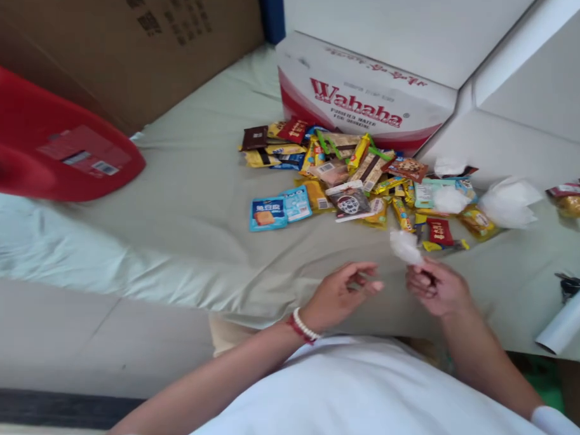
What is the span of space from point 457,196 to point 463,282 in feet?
0.845

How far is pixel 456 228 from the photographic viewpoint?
0.384 meters

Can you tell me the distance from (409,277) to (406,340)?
0.256 metres

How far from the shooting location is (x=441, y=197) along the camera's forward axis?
1.222ft

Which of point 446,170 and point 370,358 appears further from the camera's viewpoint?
point 446,170

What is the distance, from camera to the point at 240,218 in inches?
17.11

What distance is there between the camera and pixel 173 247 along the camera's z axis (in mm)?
423

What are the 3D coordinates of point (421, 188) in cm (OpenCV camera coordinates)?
(28.9, -9.0, 39.3)

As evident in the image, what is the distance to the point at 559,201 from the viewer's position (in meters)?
0.385

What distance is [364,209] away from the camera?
38.3cm

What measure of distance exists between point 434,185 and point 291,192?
0.320 meters

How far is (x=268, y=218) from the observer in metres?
0.422

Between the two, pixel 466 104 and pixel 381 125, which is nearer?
pixel 466 104

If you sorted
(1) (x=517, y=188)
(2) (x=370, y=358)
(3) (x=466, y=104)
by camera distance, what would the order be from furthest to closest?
(1) (x=517, y=188) > (3) (x=466, y=104) > (2) (x=370, y=358)

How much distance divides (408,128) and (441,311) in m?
0.457

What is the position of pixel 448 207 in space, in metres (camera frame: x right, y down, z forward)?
(0.339, -0.031, 0.362)

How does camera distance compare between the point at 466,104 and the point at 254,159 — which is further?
the point at 254,159

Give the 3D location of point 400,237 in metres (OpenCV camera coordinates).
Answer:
(0.152, 0.038, 0.254)

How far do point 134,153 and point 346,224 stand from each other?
398mm

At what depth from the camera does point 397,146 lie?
0.432m

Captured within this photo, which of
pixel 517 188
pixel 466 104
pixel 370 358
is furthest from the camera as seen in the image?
pixel 517 188

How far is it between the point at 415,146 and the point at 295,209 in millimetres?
341

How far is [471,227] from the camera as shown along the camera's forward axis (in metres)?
0.375
